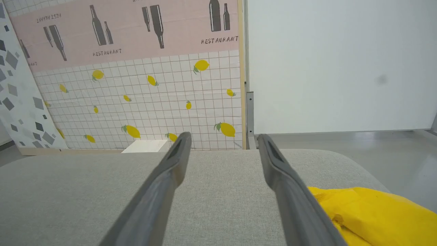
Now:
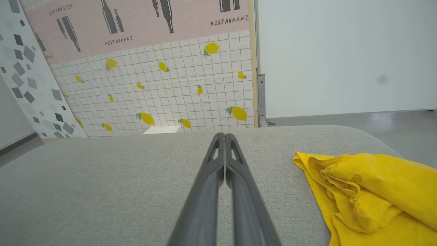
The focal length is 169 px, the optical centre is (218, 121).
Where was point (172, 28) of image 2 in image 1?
[163, 44]
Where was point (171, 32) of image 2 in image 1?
[161, 47]
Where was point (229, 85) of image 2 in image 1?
[218, 102]
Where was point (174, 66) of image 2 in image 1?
[163, 80]
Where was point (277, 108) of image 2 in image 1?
[266, 125]
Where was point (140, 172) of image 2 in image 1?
[118, 200]
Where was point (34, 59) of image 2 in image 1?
[16, 66]
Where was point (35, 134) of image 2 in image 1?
[12, 142]
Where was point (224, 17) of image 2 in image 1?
[215, 36]
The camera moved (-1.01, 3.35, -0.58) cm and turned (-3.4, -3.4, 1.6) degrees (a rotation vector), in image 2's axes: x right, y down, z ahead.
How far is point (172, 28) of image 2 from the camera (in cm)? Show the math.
Same point in image 1: (163, 44)
Lens distortion: small
Corrected for the turn = (163, 44) rotated by (3.4, 3.4, -1.6) degrees = (170, 35)
Parallax in y = 35 - 28 = 7 px, too small to triangulate
Depth by eye: about 81.6 cm
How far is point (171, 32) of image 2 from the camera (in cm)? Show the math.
Same point in image 1: (161, 47)
Lens distortion: small
Corrected for the turn = (161, 47) rotated by (3.4, 3.4, -1.6) degrees = (168, 38)
Parallax in y = 38 - 32 = 6 px, too small to triangulate
Depth by eye: about 82.5 cm
